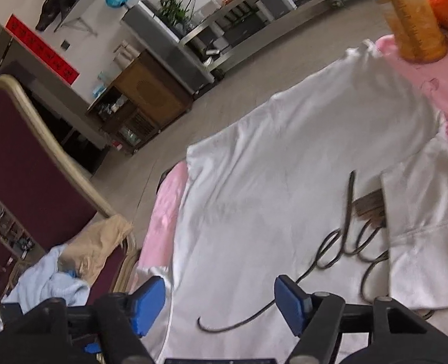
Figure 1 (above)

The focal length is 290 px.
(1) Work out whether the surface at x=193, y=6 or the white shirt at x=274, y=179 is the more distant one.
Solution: surface at x=193, y=6
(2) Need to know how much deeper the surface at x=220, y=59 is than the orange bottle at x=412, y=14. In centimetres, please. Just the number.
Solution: 184.4
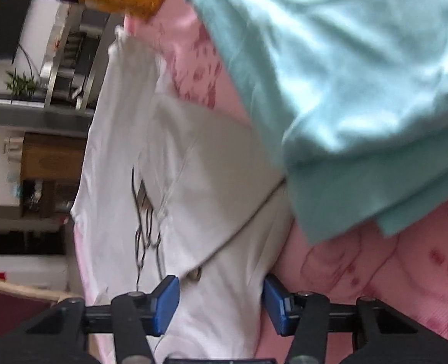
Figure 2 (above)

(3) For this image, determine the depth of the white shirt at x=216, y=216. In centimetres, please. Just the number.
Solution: 18.9
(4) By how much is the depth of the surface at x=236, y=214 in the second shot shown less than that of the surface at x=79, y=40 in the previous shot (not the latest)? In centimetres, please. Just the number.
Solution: 201.2
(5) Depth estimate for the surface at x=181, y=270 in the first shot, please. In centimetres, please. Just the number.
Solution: 37.8
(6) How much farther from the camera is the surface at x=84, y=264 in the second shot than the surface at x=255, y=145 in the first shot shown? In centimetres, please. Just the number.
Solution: 8.4
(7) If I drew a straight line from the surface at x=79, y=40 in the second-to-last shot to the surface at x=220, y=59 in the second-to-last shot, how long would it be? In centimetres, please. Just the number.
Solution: 134.5
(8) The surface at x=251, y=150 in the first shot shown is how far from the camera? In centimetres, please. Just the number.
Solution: 47.3
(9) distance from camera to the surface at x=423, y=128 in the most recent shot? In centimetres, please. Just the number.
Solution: 6.4
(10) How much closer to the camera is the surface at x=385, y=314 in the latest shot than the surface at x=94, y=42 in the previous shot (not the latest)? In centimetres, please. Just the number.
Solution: 212.6
